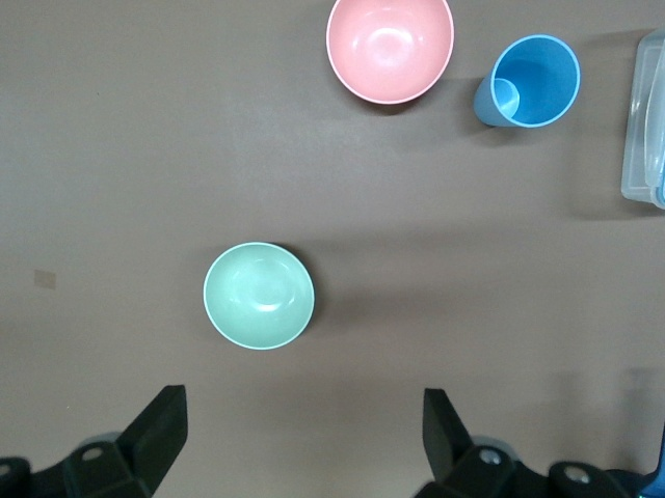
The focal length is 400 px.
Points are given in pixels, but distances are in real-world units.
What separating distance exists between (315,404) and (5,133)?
54.2 centimetres

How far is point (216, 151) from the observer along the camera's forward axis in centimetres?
50.6

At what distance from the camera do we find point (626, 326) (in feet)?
1.715

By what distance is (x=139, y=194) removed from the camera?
520mm

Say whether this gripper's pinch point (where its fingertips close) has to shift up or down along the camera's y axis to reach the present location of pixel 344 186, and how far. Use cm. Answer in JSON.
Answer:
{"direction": "up", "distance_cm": 14.1}

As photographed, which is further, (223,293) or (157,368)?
(157,368)

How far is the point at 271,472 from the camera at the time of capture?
587 millimetres

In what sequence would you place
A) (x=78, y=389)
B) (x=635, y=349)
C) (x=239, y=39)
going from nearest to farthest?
(x=239, y=39) → (x=635, y=349) → (x=78, y=389)

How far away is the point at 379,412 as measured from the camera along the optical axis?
1.840ft

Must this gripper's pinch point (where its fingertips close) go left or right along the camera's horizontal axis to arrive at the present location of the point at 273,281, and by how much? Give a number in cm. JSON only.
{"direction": "left", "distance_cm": 7.0}

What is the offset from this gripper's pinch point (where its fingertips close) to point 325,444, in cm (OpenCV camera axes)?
(-0.3, 21.9, 41.0)

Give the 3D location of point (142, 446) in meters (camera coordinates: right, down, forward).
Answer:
(-0.056, 0.057, 0.116)

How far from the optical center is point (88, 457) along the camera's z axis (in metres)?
0.103

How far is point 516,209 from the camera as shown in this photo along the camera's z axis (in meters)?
0.502

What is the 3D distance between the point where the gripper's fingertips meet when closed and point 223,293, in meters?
0.376

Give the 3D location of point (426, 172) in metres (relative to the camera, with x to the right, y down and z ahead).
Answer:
(0.113, -0.097, 0.498)

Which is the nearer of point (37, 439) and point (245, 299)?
point (245, 299)

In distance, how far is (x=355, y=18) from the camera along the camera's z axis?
1.460 feet

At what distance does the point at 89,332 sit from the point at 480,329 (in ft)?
1.763

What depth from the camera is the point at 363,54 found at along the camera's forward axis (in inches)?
18.25

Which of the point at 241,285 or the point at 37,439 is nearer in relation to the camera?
the point at 241,285

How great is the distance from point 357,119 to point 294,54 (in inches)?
4.26

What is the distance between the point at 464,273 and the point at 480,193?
0.339 ft

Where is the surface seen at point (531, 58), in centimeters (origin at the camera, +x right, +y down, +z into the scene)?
(20.1, -19.7, 40.8)

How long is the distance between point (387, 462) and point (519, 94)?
1.705 feet

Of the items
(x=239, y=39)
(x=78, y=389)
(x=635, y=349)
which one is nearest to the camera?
(x=239, y=39)

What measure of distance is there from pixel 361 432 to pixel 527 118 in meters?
0.459
